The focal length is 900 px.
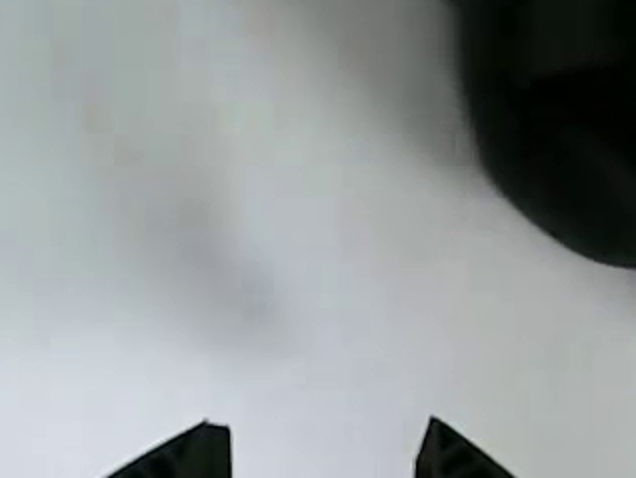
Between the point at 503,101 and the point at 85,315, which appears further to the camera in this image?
the point at 85,315

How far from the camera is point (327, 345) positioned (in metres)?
0.142

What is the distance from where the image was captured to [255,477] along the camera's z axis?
146mm

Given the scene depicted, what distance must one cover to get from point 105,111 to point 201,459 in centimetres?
5.3

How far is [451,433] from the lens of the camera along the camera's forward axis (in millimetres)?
123

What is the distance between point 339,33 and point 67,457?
3.14 inches

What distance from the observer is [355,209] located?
0.450 ft

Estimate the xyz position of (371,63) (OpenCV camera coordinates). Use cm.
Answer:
(0.7, -2.5, 13.3)

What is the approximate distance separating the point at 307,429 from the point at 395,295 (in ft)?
0.087

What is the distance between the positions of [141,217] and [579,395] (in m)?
0.074

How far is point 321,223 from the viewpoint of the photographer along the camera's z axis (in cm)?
13.8

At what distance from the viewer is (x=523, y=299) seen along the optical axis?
14.0 centimetres

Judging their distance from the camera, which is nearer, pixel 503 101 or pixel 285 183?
pixel 503 101

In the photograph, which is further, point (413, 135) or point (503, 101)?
point (413, 135)

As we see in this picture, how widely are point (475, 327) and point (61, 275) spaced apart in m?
0.065

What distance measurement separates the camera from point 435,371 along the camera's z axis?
14.3 centimetres

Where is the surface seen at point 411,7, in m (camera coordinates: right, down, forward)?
(0.013, -0.032, 0.131)

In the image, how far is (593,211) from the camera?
114 mm

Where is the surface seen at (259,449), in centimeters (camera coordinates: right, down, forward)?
(-1.0, 3.4, 14.5)

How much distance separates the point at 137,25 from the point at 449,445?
0.073 meters

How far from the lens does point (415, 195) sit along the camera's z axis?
0.449 ft
